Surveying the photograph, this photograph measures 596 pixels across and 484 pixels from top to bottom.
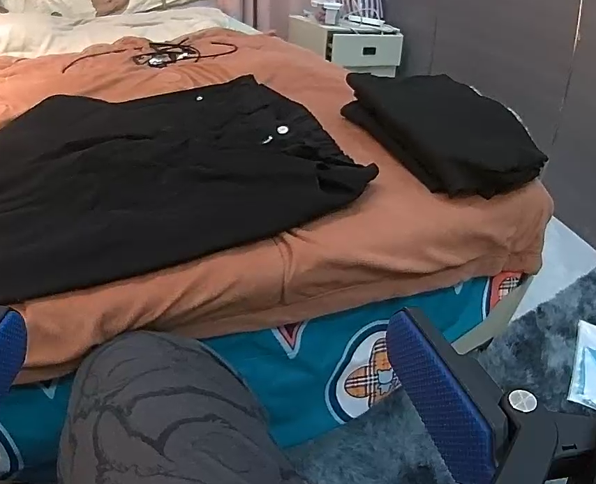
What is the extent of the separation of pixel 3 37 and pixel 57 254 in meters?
1.039

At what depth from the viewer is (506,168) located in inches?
24.87

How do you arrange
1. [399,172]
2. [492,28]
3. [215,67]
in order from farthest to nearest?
[492,28], [215,67], [399,172]

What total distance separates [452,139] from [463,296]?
251 millimetres

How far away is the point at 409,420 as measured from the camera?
0.793m

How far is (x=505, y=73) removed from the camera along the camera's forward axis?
1.386 metres

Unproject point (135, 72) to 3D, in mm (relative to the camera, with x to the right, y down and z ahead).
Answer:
(-383, -409, 934)

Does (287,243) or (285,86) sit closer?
(287,243)

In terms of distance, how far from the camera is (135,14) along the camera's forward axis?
60.57 inches

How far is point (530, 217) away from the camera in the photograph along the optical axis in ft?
2.206

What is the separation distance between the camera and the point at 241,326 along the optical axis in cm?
48.3

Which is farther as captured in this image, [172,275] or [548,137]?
[548,137]

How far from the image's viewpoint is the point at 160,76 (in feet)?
2.998

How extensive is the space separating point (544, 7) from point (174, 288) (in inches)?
57.40

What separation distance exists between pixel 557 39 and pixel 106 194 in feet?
4.682

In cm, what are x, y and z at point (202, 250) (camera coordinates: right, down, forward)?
(-10.6, 1.0, 47.7)

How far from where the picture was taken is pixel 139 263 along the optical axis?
451 millimetres

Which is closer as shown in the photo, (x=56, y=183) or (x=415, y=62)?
(x=56, y=183)

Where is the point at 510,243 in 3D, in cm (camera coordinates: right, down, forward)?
(36.3, 1.2, 67.1)

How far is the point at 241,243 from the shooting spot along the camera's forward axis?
0.501 m

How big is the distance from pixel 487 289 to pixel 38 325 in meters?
0.666

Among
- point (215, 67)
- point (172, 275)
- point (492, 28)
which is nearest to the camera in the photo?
point (172, 275)

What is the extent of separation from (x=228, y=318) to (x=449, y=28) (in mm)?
1584
